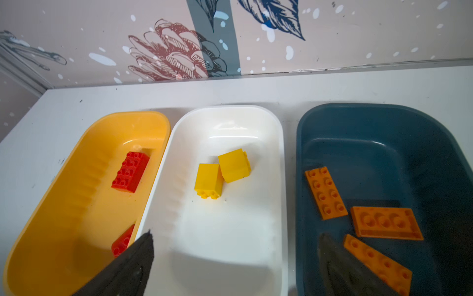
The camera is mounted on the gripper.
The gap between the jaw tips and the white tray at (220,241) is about one hundred fifty millimetres.
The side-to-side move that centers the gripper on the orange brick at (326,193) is one hundred twenty-two millimetres right.
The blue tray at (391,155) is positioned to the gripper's right.
